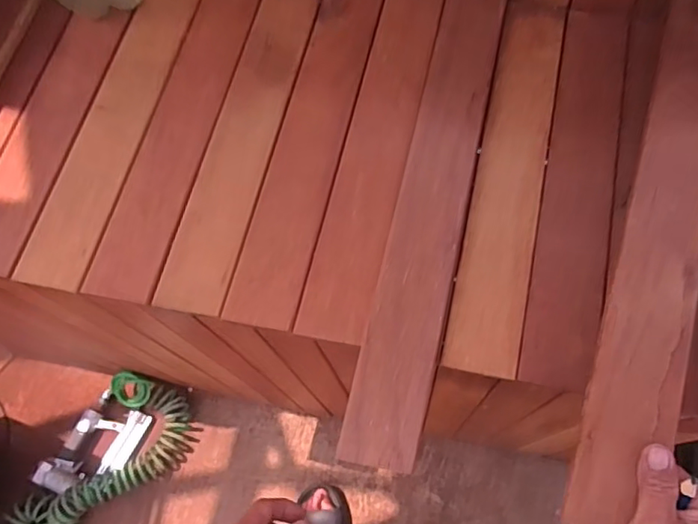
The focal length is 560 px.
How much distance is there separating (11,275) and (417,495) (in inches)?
37.27

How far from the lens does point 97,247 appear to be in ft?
1.799

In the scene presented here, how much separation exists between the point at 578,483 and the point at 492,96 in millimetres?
388

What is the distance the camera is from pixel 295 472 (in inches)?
48.80

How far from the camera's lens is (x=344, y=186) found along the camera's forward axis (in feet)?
1.799

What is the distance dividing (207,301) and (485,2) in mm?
428

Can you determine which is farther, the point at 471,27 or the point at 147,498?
the point at 147,498

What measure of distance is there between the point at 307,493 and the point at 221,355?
48.4cm

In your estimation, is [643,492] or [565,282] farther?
[565,282]

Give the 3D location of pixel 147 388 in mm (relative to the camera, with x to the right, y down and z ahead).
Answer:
(-446, 289, 1276)

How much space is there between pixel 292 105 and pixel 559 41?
292 mm

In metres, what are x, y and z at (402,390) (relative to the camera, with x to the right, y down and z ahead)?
(0.046, 0.108, 0.452)

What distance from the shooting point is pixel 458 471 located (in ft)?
3.930

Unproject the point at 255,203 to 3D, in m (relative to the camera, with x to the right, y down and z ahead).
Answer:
(-0.086, -0.053, 0.550)

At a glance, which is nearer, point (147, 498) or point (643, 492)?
point (643, 492)

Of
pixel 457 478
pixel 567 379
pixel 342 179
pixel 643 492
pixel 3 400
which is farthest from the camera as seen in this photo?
pixel 3 400

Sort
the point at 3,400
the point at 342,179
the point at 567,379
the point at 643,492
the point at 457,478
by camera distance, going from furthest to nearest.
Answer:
the point at 3,400, the point at 457,478, the point at 342,179, the point at 567,379, the point at 643,492

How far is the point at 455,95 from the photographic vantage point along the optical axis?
55.8 centimetres

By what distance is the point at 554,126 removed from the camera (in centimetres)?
55.6

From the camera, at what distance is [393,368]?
18.05 inches

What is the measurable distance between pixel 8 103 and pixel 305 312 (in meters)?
0.390

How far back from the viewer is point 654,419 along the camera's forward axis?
14.39 inches

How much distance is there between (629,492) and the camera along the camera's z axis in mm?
348
